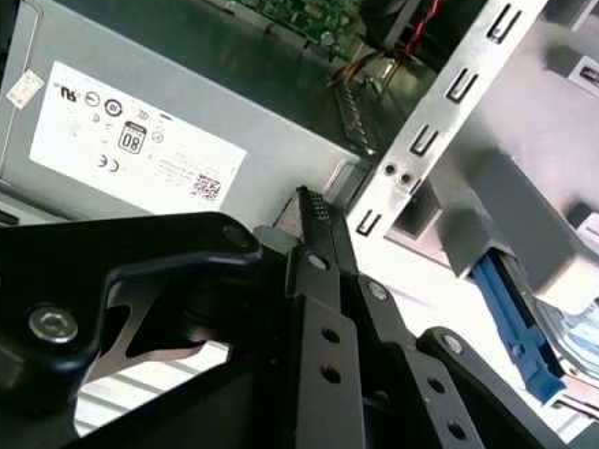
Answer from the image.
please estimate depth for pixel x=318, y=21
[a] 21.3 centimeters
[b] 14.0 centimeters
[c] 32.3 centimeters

c

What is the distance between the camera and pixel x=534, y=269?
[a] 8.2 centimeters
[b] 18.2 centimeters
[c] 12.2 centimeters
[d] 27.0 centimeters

d

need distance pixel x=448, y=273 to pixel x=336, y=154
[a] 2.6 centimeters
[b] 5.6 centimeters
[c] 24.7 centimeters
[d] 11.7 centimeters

c

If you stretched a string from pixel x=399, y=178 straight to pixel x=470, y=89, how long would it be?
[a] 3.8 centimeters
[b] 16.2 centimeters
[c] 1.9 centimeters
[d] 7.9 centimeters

a

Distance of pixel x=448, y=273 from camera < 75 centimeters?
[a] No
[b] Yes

b

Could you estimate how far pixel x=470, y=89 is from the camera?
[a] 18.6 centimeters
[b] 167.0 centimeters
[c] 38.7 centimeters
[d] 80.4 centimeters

a

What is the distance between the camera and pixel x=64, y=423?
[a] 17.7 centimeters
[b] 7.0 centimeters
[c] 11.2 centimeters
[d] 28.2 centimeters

b

